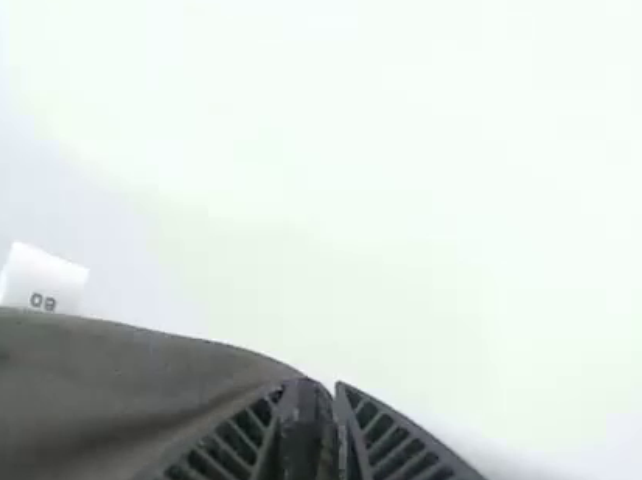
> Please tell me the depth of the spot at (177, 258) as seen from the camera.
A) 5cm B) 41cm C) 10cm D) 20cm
B
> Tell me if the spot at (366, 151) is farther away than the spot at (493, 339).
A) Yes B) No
B
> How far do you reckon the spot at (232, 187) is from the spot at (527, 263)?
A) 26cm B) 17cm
B
